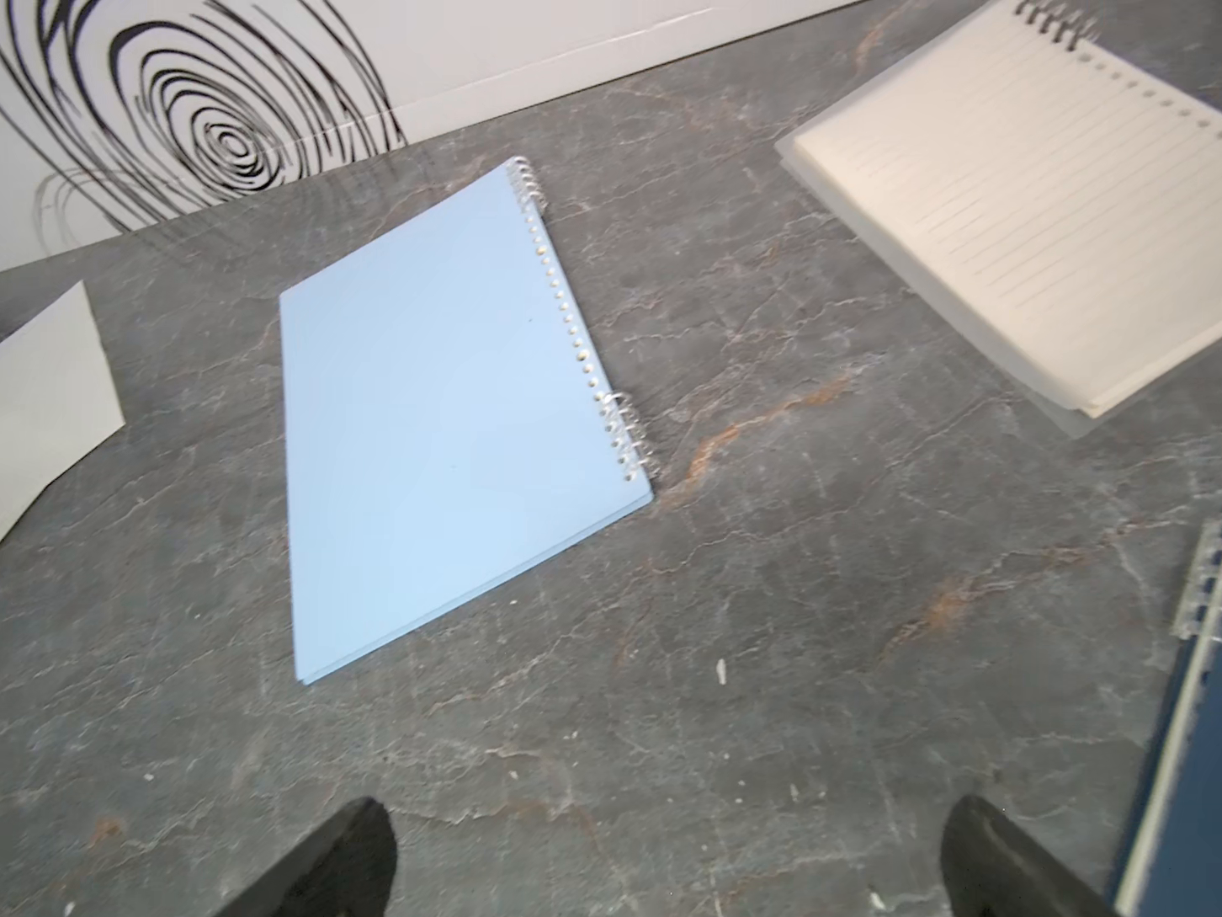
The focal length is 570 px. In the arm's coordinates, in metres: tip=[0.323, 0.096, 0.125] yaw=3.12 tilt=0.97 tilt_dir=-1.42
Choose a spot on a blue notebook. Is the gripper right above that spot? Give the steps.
Blue notebook: at (464, 444)
Where the gripper would land: (749, 826)
Gap right in the picture ≈ -0.140 m
Gap up in the picture ≈ 0.163 m
Picture right, in the arm's axes = (cos(yaw), sin(yaw)) = (cos(3.12), sin(3.12)) = (-1.000, 0.022)
Picture up, in the arm's axes = (-sin(yaw), cos(yaw)) = (-0.022, -1.000)
Move = gap right * picture right + gap up * picture up = -0.140 * (-1.000, 0.022) + 0.163 * (-0.022, -1.000) = (0.136, -0.166) m
Target = tip + move = (0.323, 0.096) + (0.136, -0.166) = (0.459, -0.070) m
Distance to move = sqrt(0.136^2 + (-0.166)^2) = 0.215 m
Lined up (within 0.02 m)? 0.215 >= 0.02, so no
